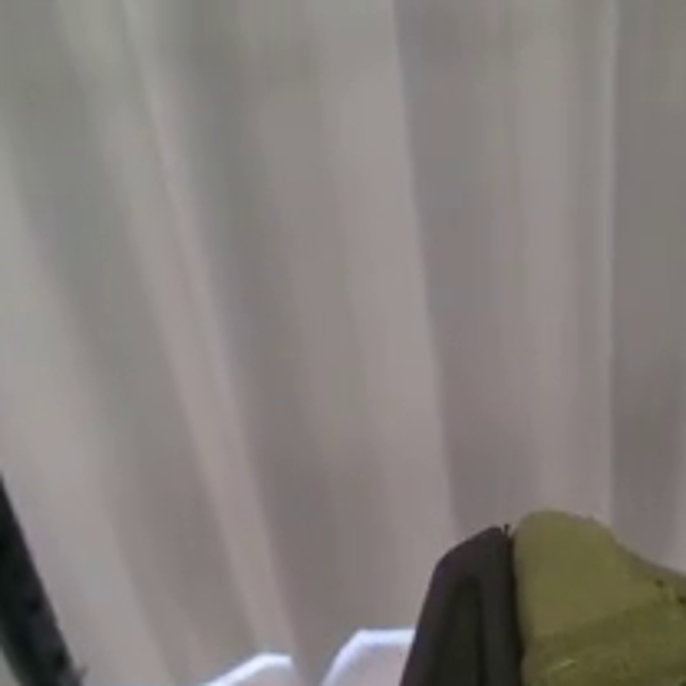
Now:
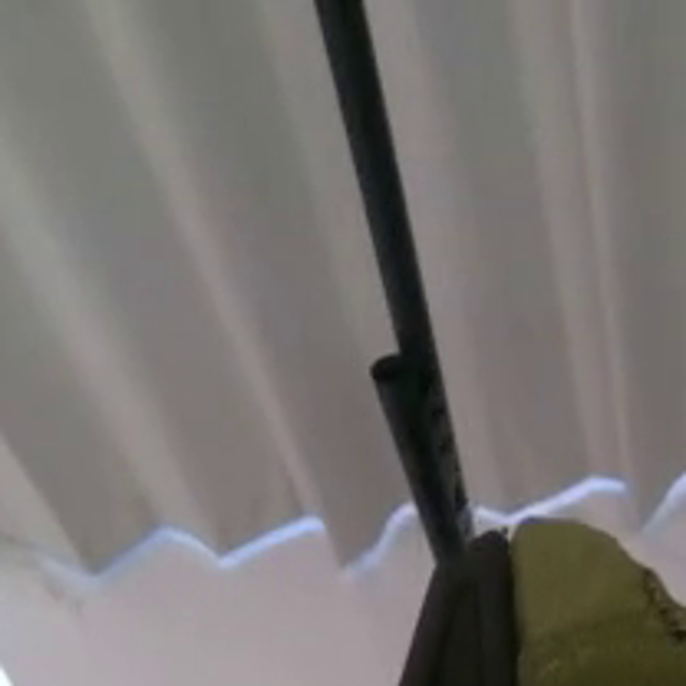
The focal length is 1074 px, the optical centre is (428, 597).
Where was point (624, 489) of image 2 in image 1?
[290, 664]
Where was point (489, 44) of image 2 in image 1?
[104, 241]
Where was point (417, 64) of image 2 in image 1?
[33, 258]
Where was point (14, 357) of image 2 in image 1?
out of view
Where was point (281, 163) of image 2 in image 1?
out of view
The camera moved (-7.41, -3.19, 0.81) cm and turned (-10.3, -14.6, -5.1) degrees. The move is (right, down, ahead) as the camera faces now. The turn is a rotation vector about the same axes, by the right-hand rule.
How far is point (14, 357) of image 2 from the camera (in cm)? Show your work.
Same point in image 1: out of view, so can't triangulate
Depth by eye ≈ 135.4 cm
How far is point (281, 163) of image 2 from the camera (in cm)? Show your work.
Same point in image 1: out of view, so can't triangulate
Depth by eye ≈ 115.4 cm
